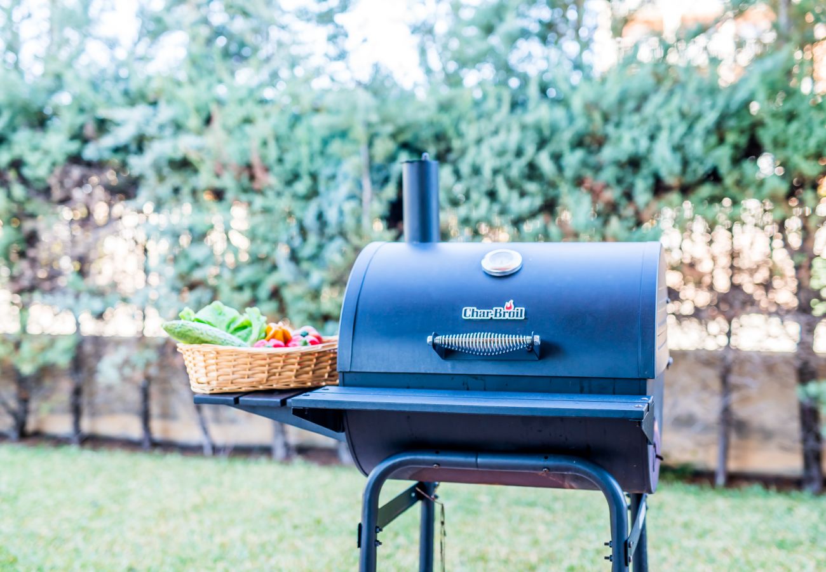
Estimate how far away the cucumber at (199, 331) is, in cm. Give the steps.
Edges: (163, 328), (245, 342)
Actual span ≈ 22.8 cm
Span in pixels = √((245 − 163)² + (342 − 328)²) = 83 px
Focal length ≈ 730 px
Depth = focal length × actual span / span in pixels = 730 × 22.8 / 83 = 200.5 cm
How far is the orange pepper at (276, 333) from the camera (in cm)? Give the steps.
Edges: (265, 333), (291, 333)
Actual span ≈ 7.8 cm
Span in pixels = 291 − 265 = 26 px
Depth = focal length × actual span / span in pixels = 730 × 7.8 / 26 = 219.0 cm
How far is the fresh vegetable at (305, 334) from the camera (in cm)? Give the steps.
Edges: (292, 332), (322, 340)
Actual span ≈ 10.1 cm
Span in pixels = √((322 − 292)² + (340 − 332)²) = 31 px
Depth = focal length × actual span / span in pixels = 730 × 10.1 / 31 = 237.8 cm
